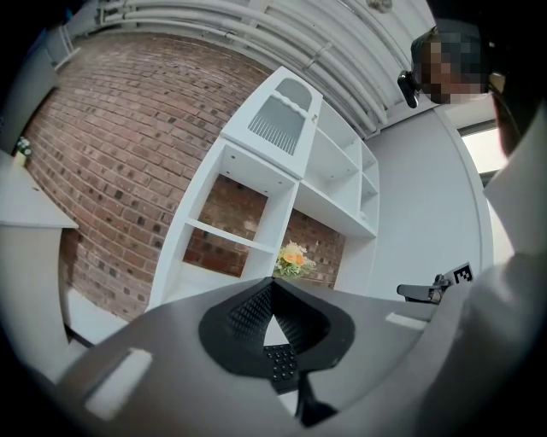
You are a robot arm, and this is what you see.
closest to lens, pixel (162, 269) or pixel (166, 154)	Pixel (162, 269)
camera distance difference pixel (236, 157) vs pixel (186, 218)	12.0 cm
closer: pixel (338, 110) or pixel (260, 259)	Pixel (260, 259)
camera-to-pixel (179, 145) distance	52.7 cm
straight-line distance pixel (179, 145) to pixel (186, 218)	51.8 cm
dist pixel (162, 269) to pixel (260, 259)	29.8 cm
